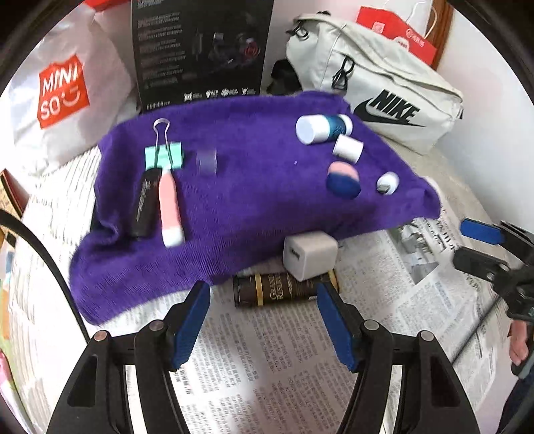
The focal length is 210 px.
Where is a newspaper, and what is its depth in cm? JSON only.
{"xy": [262, 370], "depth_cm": 11.4}
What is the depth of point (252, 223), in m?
0.168
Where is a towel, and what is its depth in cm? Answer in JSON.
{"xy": [267, 192], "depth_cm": 18.8}
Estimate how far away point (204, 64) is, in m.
0.230
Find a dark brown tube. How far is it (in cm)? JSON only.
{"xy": [258, 289], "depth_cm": 13.5}
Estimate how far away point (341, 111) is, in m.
0.261
